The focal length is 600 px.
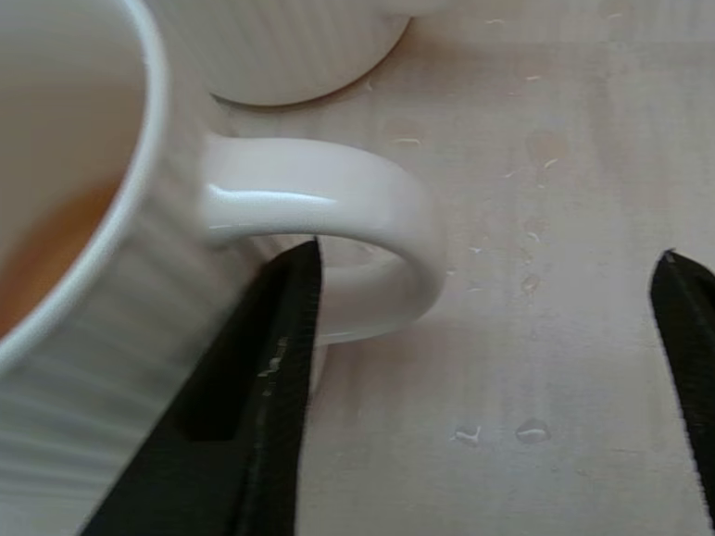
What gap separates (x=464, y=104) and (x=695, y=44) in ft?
0.245

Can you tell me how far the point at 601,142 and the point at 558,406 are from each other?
80 mm

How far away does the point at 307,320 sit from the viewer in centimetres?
9.5

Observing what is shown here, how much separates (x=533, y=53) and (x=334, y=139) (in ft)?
0.228

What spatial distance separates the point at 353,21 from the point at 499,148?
0.055 meters

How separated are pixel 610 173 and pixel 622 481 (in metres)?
0.085

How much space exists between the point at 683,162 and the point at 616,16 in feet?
0.192

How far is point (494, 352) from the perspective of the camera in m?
0.152

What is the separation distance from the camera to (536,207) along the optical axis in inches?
6.53

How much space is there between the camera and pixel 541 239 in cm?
16.2

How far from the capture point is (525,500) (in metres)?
0.136

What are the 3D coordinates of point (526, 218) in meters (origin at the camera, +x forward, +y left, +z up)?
(0.165, -0.048, 0.014)

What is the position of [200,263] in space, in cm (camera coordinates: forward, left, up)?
(9.0, 2.2, 0.1)

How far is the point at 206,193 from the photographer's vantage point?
88mm

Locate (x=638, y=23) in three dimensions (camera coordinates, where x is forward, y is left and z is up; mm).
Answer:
(183, -90, 79)

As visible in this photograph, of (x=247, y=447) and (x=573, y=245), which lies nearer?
(x=247, y=447)

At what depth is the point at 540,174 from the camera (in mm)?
170

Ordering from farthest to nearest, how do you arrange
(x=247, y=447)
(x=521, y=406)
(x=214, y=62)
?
(x=214, y=62) → (x=521, y=406) → (x=247, y=447)

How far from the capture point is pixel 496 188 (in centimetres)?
17.2

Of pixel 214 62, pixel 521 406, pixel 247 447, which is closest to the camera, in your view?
pixel 247 447

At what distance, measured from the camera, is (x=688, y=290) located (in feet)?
0.293

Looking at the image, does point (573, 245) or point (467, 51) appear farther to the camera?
point (467, 51)

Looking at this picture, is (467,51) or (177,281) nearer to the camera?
(177,281)
